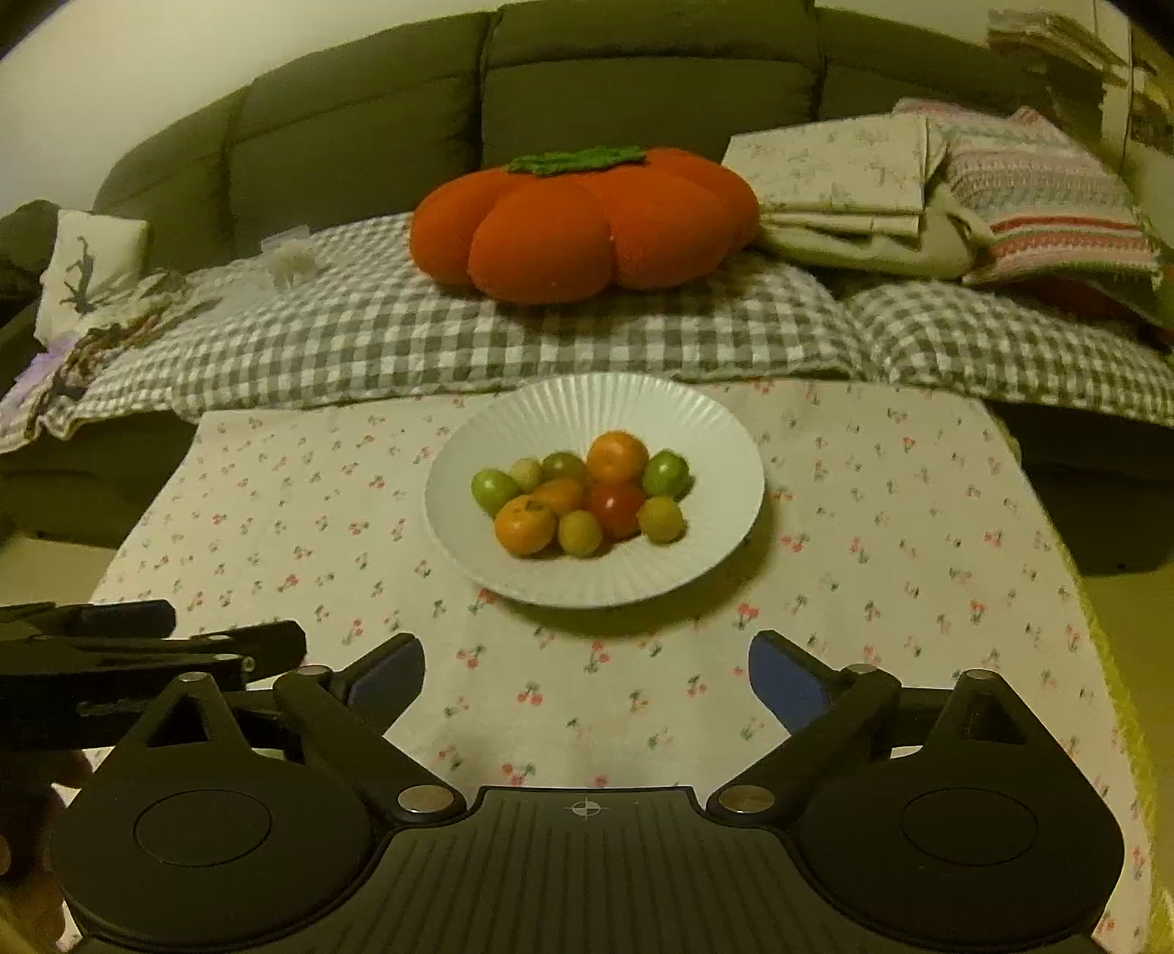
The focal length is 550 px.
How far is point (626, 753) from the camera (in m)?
0.248
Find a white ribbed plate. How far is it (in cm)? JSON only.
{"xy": [552, 415], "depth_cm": 40.6}
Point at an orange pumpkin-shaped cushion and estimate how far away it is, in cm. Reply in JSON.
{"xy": [556, 227], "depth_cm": 41.6}
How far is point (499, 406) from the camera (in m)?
0.402
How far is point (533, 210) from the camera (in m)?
0.425
